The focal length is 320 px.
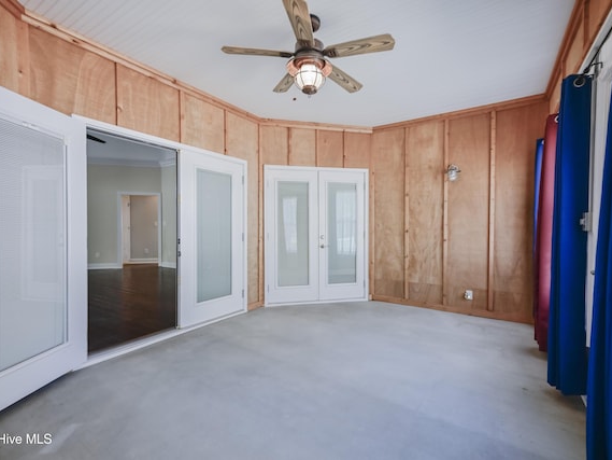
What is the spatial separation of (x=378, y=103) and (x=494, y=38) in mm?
1663

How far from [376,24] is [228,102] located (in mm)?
2355

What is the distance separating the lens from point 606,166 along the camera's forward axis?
5.00 ft

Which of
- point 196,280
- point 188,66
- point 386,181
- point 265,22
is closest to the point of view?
point 265,22

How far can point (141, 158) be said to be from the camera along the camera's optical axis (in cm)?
826

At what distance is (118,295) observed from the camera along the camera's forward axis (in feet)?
17.9

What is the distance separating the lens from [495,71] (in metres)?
3.47

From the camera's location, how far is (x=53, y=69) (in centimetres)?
263

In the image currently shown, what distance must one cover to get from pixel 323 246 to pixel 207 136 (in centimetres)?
243

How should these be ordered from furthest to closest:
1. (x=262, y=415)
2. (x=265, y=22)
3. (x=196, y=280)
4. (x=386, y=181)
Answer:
(x=386, y=181)
(x=196, y=280)
(x=265, y=22)
(x=262, y=415)

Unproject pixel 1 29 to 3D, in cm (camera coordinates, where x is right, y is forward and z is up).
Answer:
(-221, 226, 145)

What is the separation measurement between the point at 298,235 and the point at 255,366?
260cm

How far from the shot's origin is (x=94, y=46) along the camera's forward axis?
2.87 m

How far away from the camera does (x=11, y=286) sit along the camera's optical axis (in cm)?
218

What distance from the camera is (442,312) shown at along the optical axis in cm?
473

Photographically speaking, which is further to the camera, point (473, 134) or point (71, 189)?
point (473, 134)

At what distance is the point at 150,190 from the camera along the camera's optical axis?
9.07 m

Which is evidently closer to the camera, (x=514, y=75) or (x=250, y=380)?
(x=250, y=380)

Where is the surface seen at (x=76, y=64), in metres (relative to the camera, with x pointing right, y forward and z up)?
(-2.04, 2.77, 1.47)

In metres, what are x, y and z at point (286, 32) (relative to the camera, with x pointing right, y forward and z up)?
(-0.17, 2.70, 1.67)

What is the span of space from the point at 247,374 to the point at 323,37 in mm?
2984

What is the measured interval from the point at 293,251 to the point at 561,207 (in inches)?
140

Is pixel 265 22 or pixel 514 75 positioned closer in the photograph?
pixel 265 22
